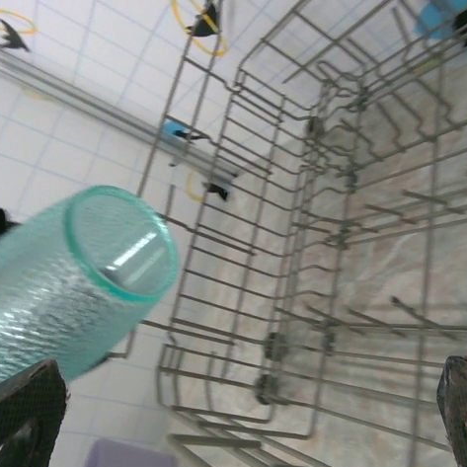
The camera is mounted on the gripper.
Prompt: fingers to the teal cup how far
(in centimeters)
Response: 8.3 centimeters

